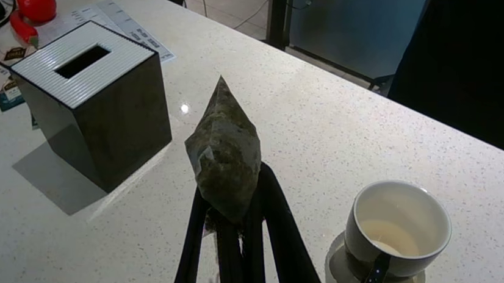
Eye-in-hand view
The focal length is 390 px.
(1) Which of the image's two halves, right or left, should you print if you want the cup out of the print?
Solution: left
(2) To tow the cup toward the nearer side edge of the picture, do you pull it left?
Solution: no
